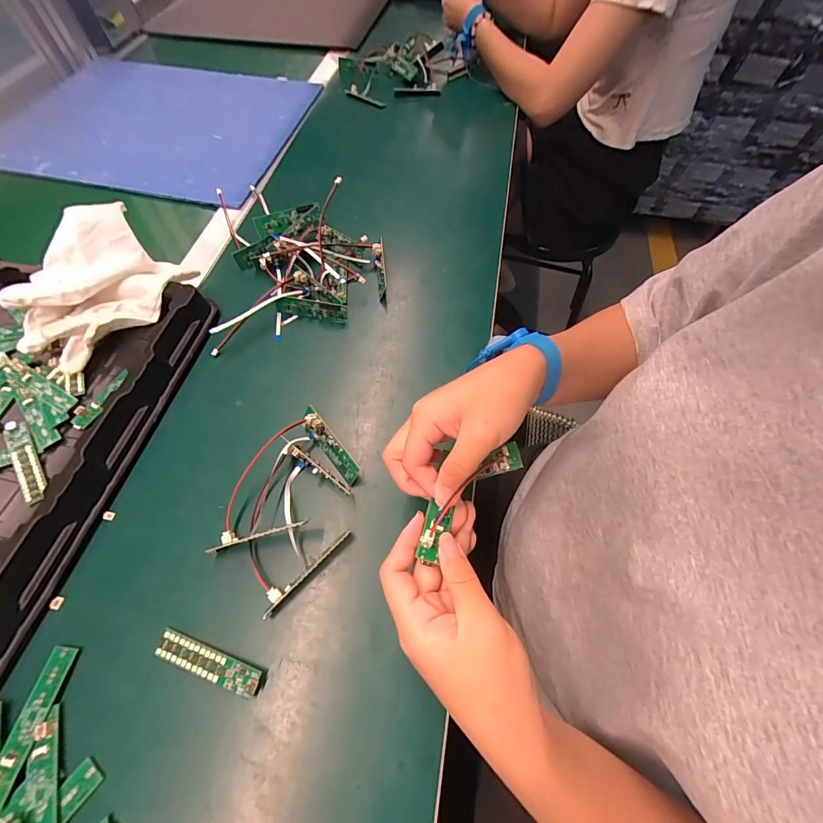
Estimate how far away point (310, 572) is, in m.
0.287
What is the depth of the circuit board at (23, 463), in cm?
32.9
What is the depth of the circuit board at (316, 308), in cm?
41.5
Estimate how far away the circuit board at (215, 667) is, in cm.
26.7
